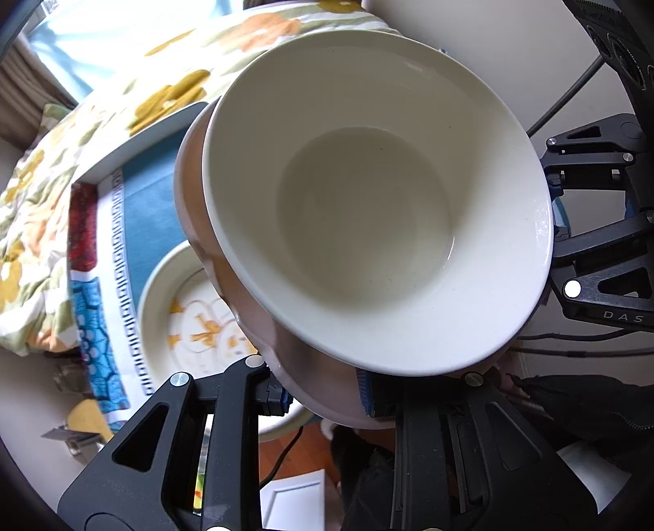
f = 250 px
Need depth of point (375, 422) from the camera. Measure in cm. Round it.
7 centimeters
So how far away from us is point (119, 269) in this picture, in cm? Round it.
25 centimeters
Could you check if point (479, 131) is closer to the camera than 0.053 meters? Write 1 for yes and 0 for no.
0
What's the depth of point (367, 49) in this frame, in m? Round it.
0.08 meters
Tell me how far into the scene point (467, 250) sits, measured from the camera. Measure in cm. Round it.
10 centimeters
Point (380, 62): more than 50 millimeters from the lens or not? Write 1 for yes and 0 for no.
1
